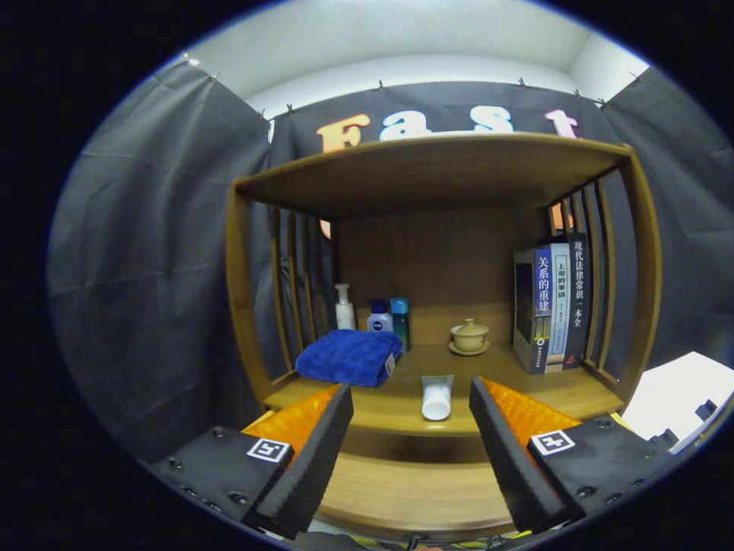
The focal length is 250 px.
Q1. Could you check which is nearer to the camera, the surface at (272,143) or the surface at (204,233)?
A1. The closer one is the surface at (204,233).

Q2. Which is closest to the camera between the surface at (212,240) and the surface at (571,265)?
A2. That's the surface at (571,265).

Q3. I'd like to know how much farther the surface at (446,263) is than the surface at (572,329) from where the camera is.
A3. 308 millimetres behind.

